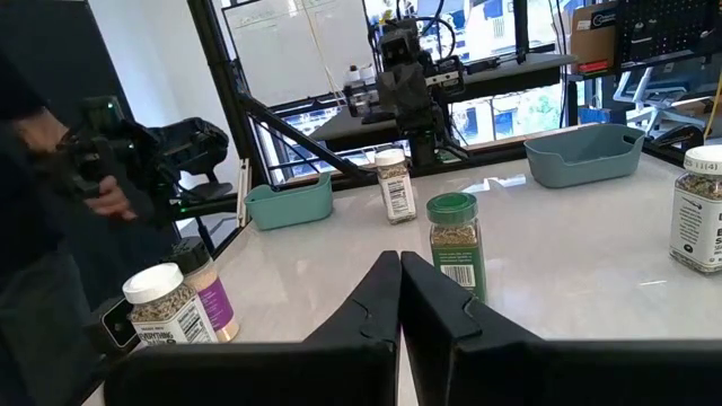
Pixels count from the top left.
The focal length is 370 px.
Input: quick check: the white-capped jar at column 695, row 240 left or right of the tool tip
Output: right
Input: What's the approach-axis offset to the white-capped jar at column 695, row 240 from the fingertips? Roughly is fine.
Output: approx. 19cm
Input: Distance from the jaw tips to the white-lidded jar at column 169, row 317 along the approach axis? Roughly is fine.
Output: approx. 16cm
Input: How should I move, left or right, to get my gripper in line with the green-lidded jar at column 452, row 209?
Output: right
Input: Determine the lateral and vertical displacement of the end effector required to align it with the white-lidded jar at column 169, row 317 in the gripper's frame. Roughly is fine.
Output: 18cm left / 14cm down
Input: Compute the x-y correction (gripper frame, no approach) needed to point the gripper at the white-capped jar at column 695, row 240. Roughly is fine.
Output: 28cm right / 9cm down
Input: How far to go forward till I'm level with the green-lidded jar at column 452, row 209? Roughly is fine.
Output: approx. 19cm
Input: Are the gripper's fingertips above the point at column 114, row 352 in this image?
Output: yes
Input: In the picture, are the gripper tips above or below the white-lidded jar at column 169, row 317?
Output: above
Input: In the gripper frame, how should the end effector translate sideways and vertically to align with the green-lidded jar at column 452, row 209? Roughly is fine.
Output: 6cm right / 6cm down
